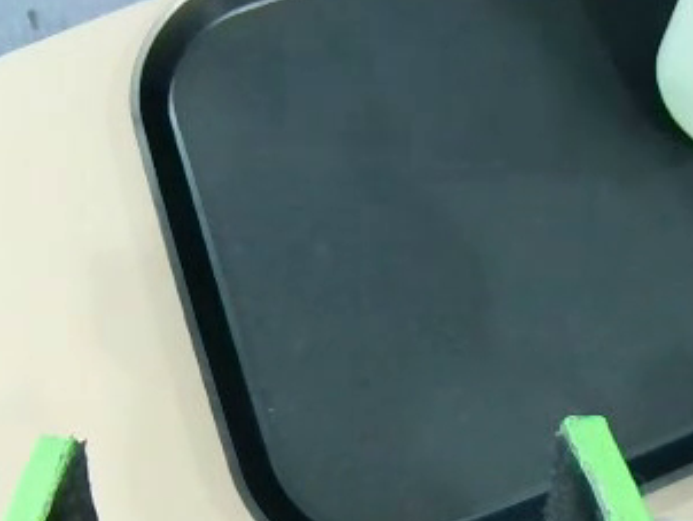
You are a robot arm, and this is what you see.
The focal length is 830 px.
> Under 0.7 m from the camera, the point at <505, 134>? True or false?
True
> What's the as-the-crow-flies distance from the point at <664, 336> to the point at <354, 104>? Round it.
0.16 m
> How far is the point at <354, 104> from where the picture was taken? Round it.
0.35 m
